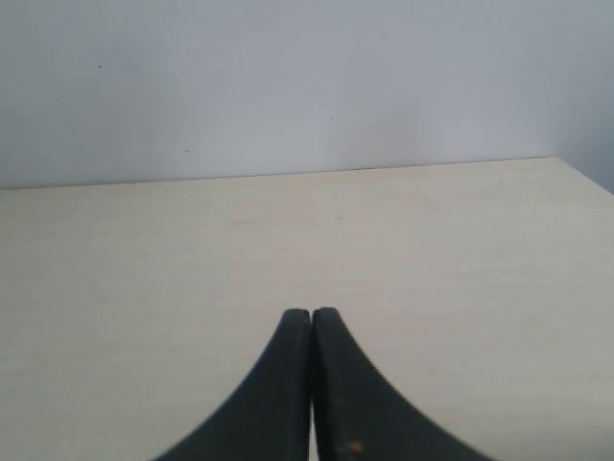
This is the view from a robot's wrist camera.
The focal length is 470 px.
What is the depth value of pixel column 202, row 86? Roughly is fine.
About 620 mm.
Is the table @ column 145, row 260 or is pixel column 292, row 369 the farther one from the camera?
The table @ column 145, row 260.
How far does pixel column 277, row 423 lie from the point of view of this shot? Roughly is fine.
About 69 mm.
